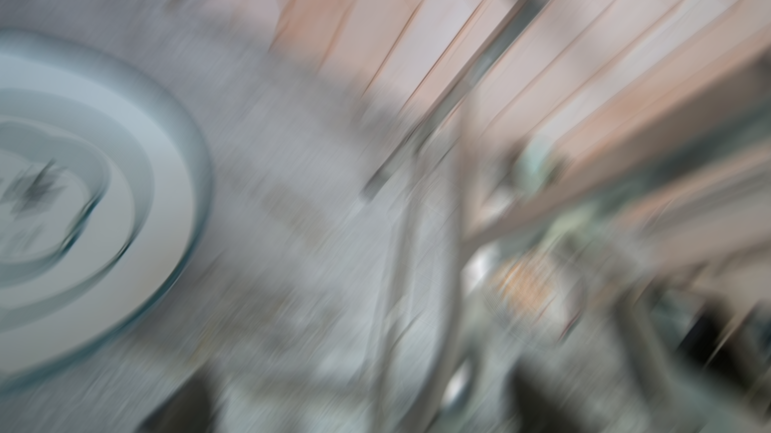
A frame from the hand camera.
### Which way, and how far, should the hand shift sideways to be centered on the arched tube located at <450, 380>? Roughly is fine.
Right: 3 centimeters

